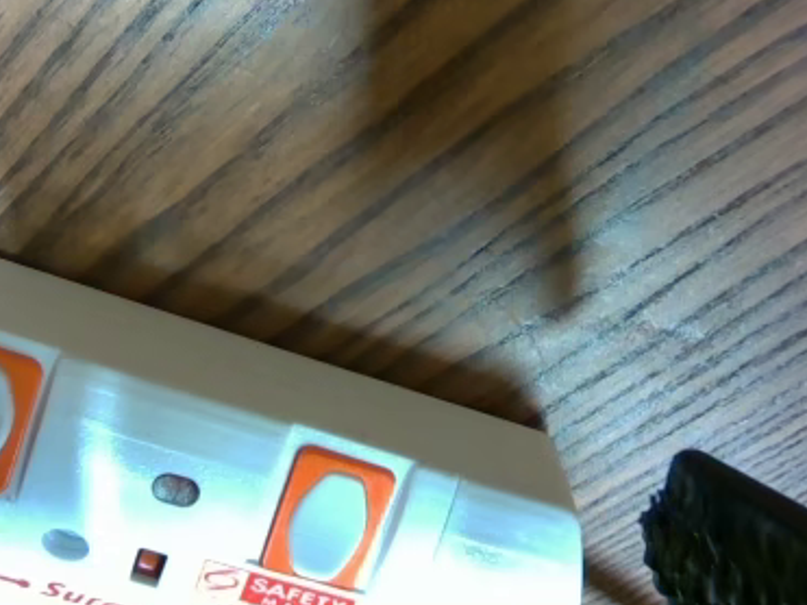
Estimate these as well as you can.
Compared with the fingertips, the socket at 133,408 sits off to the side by 2.8 centimeters to the left.
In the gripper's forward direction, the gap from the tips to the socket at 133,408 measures 1.3 centimeters.
